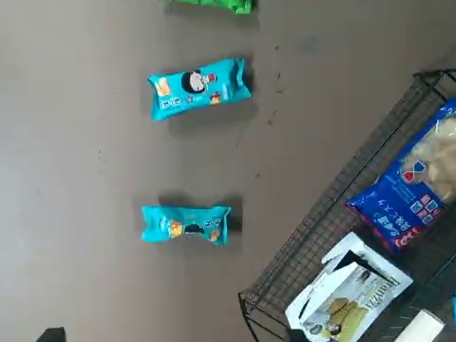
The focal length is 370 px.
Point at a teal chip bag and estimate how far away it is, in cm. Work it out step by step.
Location: (168, 222)
Endpoints: (145, 223), (226, 225)
Apparent size = √((226 − 145)² + (225 − 223)²) = 81 px
Physical size ≈ 11.2 cm
Distance = focal length × physical size / apparent size = 370 × 11.2 / 81 = 51.2 cm
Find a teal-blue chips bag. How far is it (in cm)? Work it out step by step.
Location: (217, 83)
Endpoints: (153, 98), (242, 78)
Apparent size = √((242 − 153)² + (98 − 78)²) = 91 px
Physical size ≈ 11.6 cm
Distance = focal length × physical size / apparent size = 370 × 11.6 / 91 = 47.2 cm
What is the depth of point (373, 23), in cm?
47.2
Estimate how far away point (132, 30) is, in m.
0.476
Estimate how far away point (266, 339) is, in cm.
57.9
